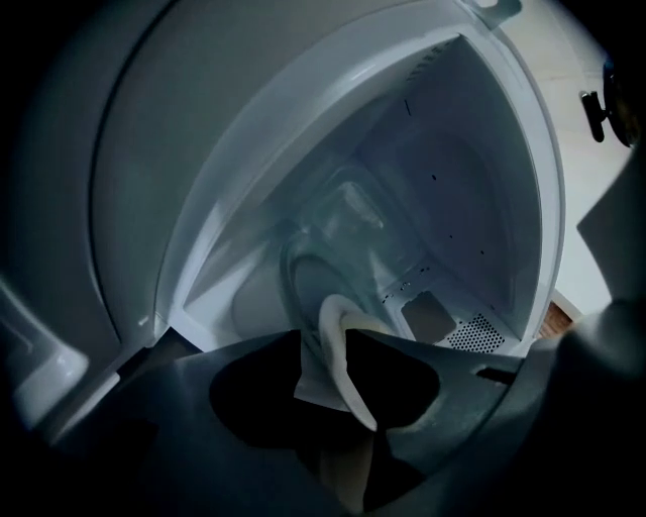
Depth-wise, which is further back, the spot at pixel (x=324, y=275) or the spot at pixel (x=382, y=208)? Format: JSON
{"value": "spot at pixel (x=382, y=208)"}
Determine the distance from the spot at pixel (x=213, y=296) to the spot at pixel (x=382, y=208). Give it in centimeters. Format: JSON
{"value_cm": 30.3}
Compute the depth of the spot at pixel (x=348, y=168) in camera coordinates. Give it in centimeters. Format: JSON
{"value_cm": 25.4}
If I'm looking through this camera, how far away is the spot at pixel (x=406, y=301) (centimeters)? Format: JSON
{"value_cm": 29.2}
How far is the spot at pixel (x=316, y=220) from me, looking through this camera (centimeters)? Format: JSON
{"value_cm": 30.8}
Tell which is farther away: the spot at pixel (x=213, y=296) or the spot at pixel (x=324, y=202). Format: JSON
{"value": "spot at pixel (x=324, y=202)"}
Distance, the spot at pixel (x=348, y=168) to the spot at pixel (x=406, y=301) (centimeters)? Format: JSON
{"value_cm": 28.9}
